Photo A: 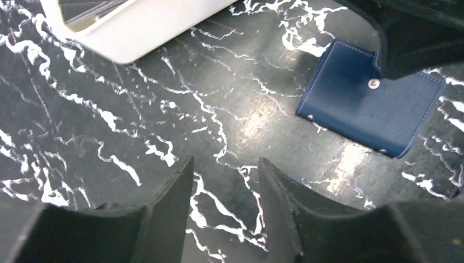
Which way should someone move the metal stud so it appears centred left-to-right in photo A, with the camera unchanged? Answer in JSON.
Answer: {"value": "left"}
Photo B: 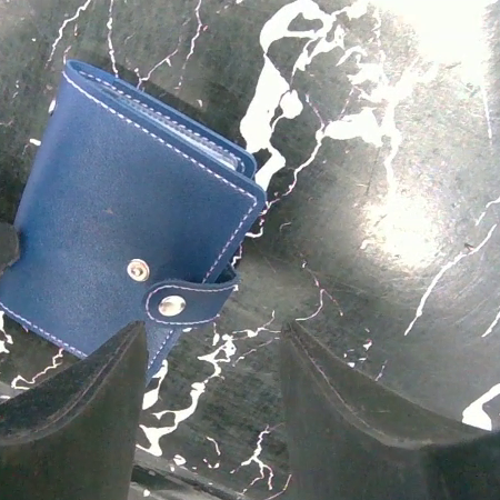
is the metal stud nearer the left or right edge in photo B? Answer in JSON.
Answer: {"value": "left"}
